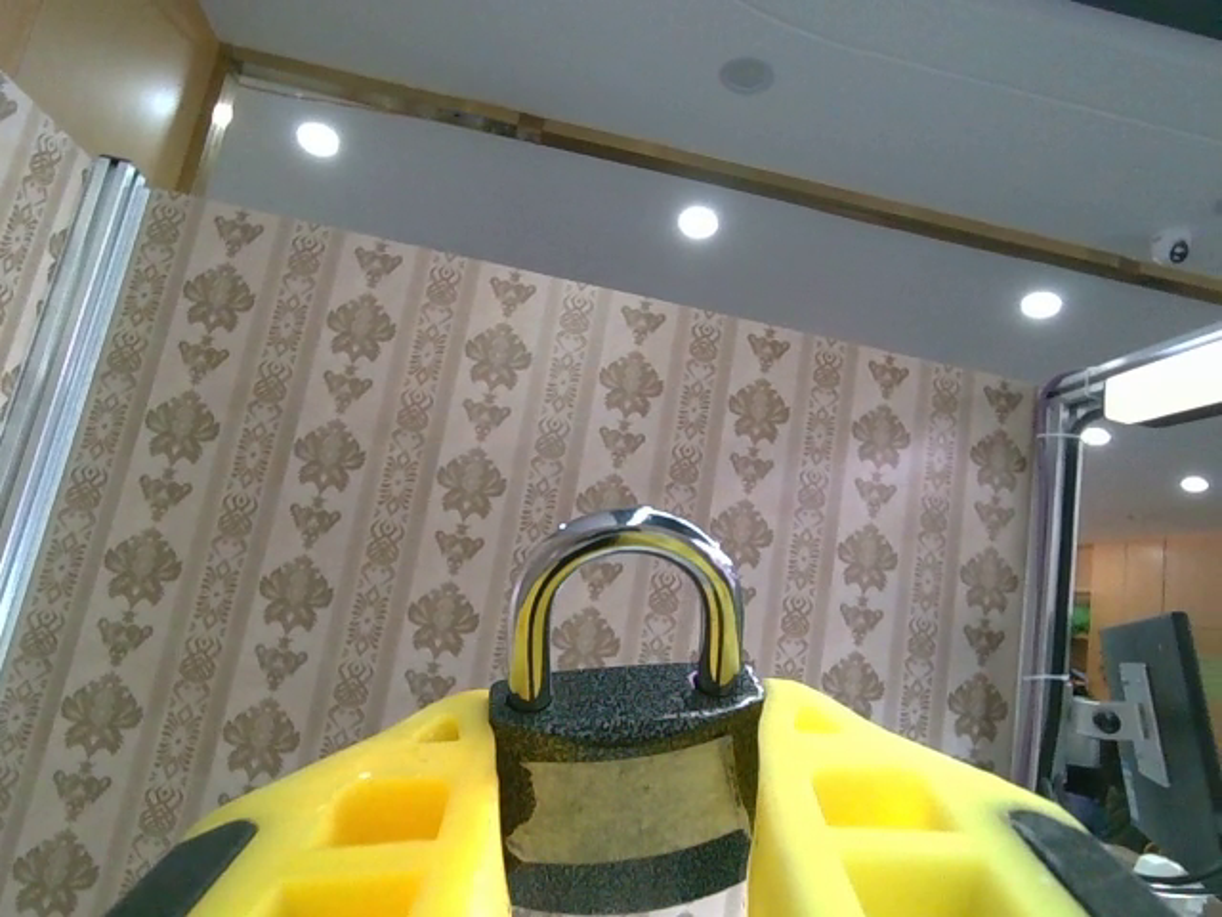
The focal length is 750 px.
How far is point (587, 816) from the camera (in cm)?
8.2
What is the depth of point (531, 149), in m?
2.364
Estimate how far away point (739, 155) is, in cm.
232.2
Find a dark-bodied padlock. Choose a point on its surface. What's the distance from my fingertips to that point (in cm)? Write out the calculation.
Where the fingertips would meet: at (631, 732), depth: about 9.4 cm
Dark-bodied padlock: at (631, 763), depth: about 8.2 cm
Ahead = object depth - fingertip depth = 8.2 - 9.4 = -1.2 cm
Right of the fingertips: about 0.0 cm
Down from the fingertips: about -0.1 cm
Distance = sqrt(ahead^2 + right^2 + down^2) = sqrt((-1.2)^2 + 0.0^2 + (-0.1)^2) = 1.2 cm
